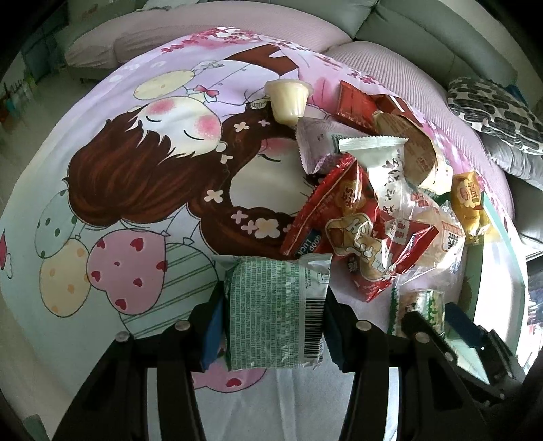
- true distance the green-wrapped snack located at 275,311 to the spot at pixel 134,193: 12.9 centimeters
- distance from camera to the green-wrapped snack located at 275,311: 9.7 centimeters
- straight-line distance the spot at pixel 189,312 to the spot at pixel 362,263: 10.8 centimeters
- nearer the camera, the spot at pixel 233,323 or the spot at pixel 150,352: The spot at pixel 150,352
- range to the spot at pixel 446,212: 13.4 centimeters
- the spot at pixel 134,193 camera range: 13.1 centimeters
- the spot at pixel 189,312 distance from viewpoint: 11.6 centimeters
